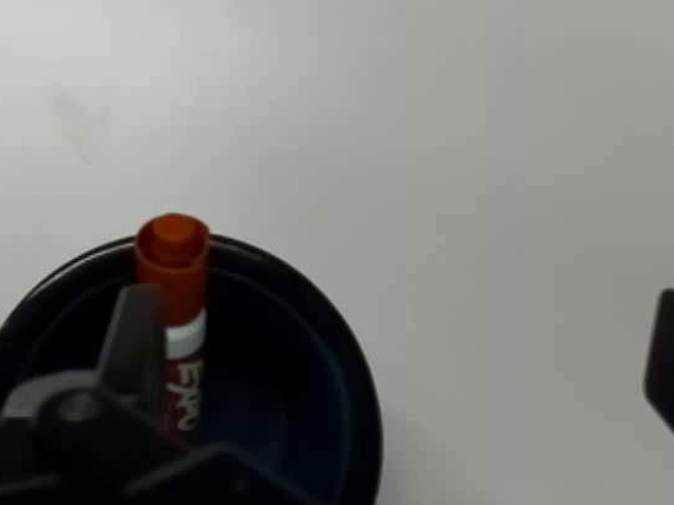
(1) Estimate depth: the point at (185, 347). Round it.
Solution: Roughly 22 cm.
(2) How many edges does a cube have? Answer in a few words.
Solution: Twelve edges.
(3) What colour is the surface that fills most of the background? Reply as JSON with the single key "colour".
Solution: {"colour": "light grey"}
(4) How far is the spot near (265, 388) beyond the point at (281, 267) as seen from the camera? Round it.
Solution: Depth difference is 5 cm.
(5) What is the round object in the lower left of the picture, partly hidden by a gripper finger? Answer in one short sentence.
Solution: It is a dark, round, open container, like a bowl or cup.
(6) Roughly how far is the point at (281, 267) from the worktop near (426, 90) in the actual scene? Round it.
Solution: Close to 13 cm.
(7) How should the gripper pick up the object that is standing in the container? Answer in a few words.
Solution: Grip its sides gently and lift straight up.
